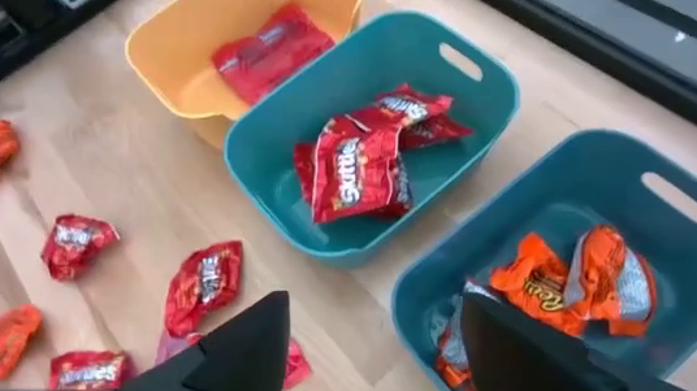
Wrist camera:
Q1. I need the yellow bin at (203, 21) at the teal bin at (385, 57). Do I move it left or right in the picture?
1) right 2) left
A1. 1)

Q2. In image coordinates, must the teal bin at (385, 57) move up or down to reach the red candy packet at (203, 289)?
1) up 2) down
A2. 2)

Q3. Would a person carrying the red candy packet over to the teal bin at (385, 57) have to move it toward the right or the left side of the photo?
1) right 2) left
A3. 1)

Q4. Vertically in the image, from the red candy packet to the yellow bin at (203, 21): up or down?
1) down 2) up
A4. 2)

